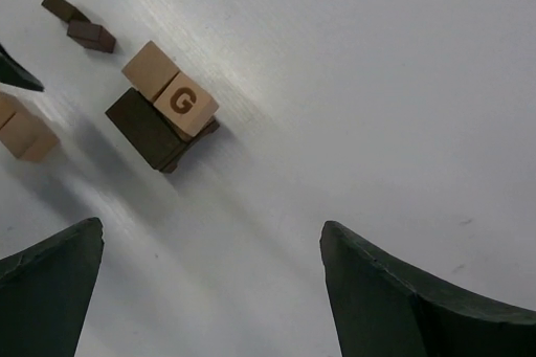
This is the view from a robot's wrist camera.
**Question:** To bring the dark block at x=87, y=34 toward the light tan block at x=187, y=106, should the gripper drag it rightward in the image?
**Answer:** yes

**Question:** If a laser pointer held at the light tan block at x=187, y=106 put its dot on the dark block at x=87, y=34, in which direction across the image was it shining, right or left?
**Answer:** left

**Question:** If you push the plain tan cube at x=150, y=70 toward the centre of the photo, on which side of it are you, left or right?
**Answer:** left

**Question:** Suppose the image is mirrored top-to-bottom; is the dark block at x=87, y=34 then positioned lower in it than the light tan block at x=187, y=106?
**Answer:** yes

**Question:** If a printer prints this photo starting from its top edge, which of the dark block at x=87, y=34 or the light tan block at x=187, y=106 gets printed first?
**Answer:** the dark block

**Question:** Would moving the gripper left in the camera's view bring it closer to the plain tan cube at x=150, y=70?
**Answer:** yes

